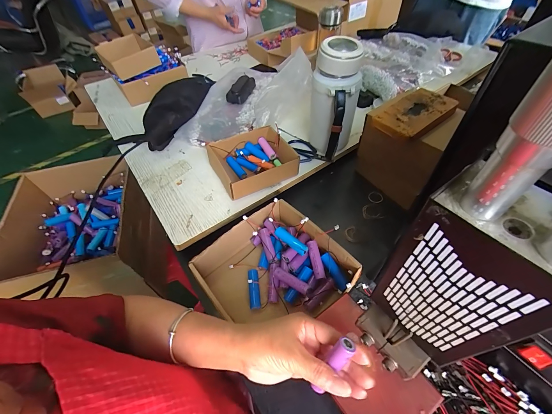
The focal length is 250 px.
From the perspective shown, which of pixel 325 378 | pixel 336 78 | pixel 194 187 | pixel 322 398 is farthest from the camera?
pixel 194 187

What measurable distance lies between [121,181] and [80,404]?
0.728m

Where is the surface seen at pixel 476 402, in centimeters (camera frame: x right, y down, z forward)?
(22.8, 22.3, 28.9)

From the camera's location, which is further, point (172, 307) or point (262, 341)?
point (172, 307)

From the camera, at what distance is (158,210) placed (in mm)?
533

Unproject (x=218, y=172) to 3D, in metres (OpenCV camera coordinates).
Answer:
(-0.139, -0.082, 0.608)

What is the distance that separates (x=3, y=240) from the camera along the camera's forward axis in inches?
22.90

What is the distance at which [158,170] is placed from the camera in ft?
2.021

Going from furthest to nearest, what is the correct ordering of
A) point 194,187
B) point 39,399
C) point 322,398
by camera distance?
point 194,187, point 322,398, point 39,399

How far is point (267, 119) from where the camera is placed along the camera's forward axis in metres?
0.610

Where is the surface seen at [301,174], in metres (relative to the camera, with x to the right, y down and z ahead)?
(0.059, -0.073, 0.576)

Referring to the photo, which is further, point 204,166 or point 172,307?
point 204,166

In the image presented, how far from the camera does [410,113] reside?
44.7 cm

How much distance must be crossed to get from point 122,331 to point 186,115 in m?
0.516

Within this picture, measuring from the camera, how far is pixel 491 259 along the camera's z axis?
0.108 m

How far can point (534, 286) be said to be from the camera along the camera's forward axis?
0.101 metres

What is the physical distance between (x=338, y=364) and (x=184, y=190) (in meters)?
0.457

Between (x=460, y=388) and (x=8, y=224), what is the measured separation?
3.020 ft

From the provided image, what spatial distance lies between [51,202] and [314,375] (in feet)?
2.985

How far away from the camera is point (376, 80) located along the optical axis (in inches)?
27.95

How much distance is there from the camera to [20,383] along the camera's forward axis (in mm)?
168

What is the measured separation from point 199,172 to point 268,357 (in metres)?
0.457

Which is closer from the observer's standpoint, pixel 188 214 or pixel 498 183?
pixel 498 183
